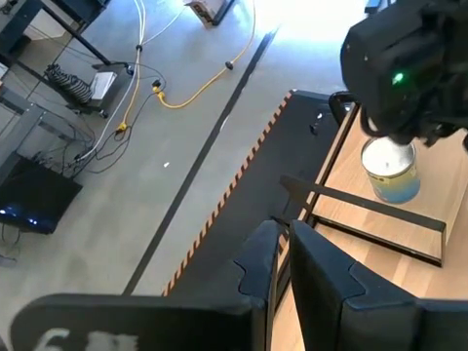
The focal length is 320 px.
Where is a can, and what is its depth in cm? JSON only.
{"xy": [388, 157], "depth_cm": 41.5}
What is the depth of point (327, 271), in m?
0.07
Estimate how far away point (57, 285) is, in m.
2.20
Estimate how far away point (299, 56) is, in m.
2.11
